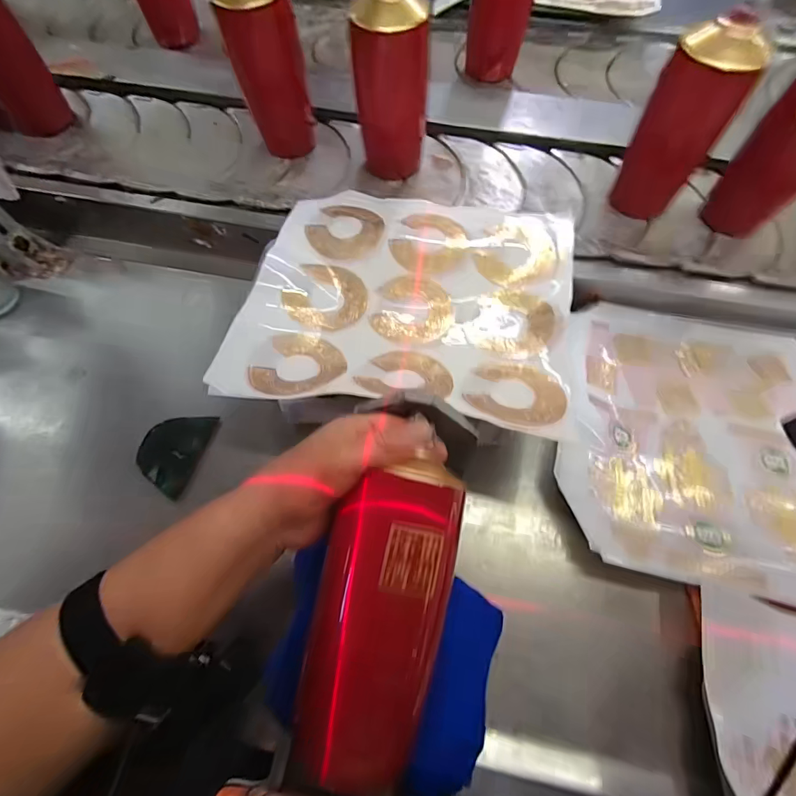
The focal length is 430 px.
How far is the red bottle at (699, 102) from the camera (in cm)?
45.5
